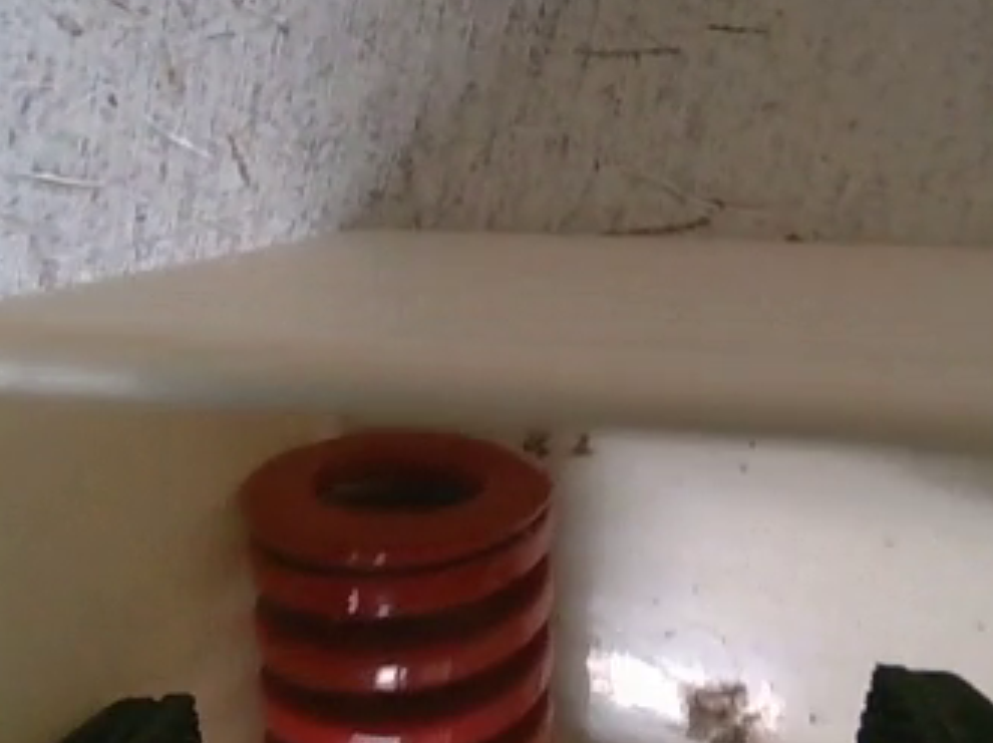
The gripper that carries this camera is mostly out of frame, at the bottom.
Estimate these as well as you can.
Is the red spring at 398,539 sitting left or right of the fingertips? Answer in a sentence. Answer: Relative to my fingers, the red spring at 398,539 is on my left.
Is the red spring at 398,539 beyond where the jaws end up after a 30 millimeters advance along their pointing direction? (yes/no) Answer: no
